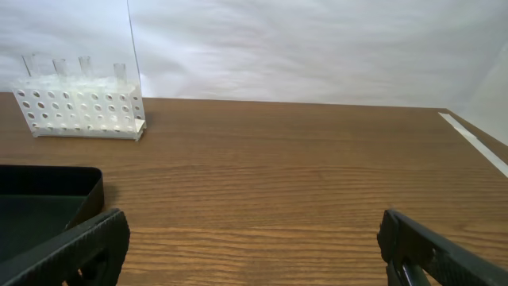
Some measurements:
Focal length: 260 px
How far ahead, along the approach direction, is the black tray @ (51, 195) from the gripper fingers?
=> 152 mm.
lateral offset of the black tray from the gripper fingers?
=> Left 268 mm.
